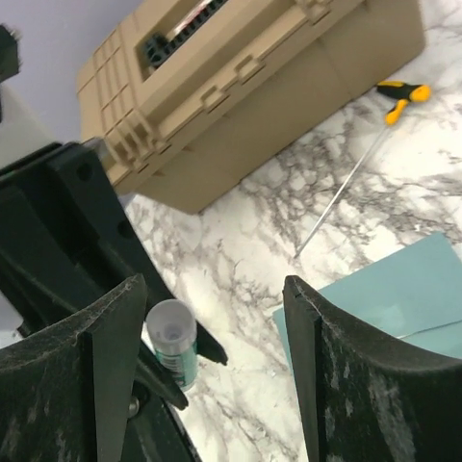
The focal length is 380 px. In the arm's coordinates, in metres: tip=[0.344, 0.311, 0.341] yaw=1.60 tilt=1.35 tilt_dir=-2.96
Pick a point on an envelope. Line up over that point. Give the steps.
Envelope: at (416, 294)
Where the gripper would land: (400, 357)
Error right in the picture ≈ 0.028 m
Error up in the picture ≈ 0.062 m
Picture right, in the arm's axes = (cos(yaw), sin(yaw)) = (cos(1.60), sin(1.60)) = (-0.029, 1.000)
Picture up, in the arm's axes = (-sin(yaw), cos(yaw)) = (-1.000, -0.029)
Move = error right × picture right + error up × picture up = 0.028 × (-0.029, 1.000) + 0.062 × (-1.000, -0.029) = (-0.063, 0.026) m
New position = tip + move = (0.344, 0.311) + (-0.063, 0.026) = (0.281, 0.337) m
Distance to move = √((-0.063)² + 0.026²) = 0.068 m
Lined up to begin with (within 0.02 m)? 0.068 ≥ 0.02, so no
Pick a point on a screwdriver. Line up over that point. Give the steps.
Screwdriver: at (405, 93)
Where the gripper would land: (400, 357)
Error right in the picture ≈ 0.071 m
Error up in the picture ≈ 0.297 m
Picture right, in the arm's axes = (cos(yaw), sin(yaw)) = (cos(1.60), sin(1.60)) = (-0.029, 1.000)
Picture up, in the arm's axes = (-sin(yaw), cos(yaw)) = (-1.000, -0.029)
Move = error right × picture right + error up × picture up = 0.071 × (-0.029, 1.000) + 0.297 × (-1.000, -0.029) = (-0.299, 0.062) m
New position = tip + move = (0.344, 0.311) + (-0.299, 0.062) = (0.045, 0.373) m
Distance to move = √((-0.299)² + 0.062²) = 0.305 m
Lined up to begin with (within 0.02 m)? 0.305 ≥ 0.02, so no
